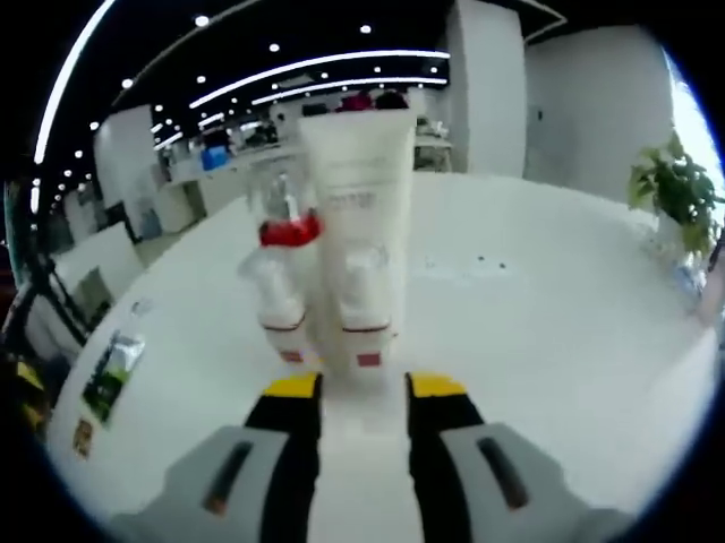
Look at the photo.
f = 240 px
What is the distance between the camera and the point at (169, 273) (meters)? ~0.358 meters
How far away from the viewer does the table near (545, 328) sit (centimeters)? ~19.1 centimeters
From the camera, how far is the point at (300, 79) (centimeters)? ~378.8 centimeters
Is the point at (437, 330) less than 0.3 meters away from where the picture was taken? yes
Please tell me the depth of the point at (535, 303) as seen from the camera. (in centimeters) ~22.2 centimeters
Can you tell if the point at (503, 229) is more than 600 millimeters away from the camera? no
